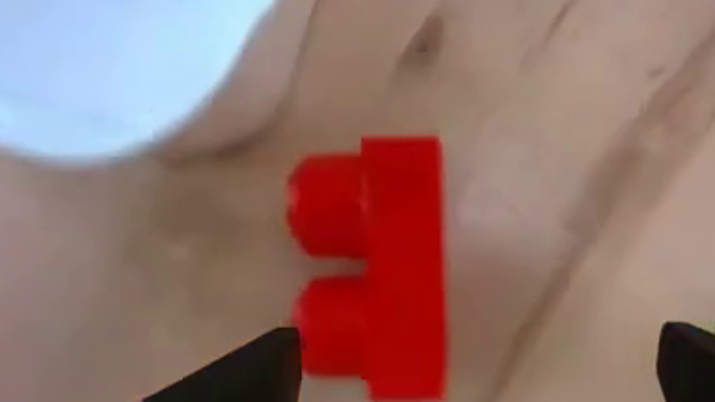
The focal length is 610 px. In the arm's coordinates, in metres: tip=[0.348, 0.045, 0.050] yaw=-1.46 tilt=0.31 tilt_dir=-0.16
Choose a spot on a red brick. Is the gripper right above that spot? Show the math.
Red brick: pixel (375, 291)
Where the gripper would land: (458, 319)
Error right in the image ≈ -0.019 m
Error up in the image ≈ 0.006 m
Image right, in the arm's axes = (cos(yaw), sin(yaw)) = (cos(-1.46), sin(-1.46)) = (0.111, -0.994)
Image up, in the arm's axes = (-sin(yaw), cos(yaw)) = (0.994, 0.111)
Move = error right × image right + error up × image up = -0.019 × (0.111, -0.994) + 0.006 × (0.994, 0.111) = (0.004, 0.020) m
New position = tip + move = (0.348, 0.045) + (0.004, 0.020) = (0.352, 0.065) m
Length of the move = √(0.004² + 0.020²) = 0.02040 m
Lined up (within 0.02 m)? 0.02040 ≥ 0.02, so no
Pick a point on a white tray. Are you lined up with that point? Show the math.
White tray: pixel (47, 15)
Where the gripper would land: (458, 319)
Error right in the image ≈ -0.105 m
Error up in the image ≈ 0.078 m
Image right, in the arm's axes = (cos(yaw), sin(yaw)) = (cos(-1.46), sin(-1.46)) = (0.111, -0.994)
Image up, in the arm's axes = (-sin(yaw), cos(yaw)) = (0.994, 0.111)
Move = error right × image right + error up × image up = -0.105 × (0.111, -0.994) + 0.078 × (0.994, 0.111) = (0.066, 0.113) m
New position = tip + move = (0.348, 0.045) + (0.066, 0.113) = (0.414, 0.158) m
Length of the move = √(0.066² + 0.113²) = 0.131 m
Lined up (within 0.02 m)? 0.131 ≥ 0.02, so no
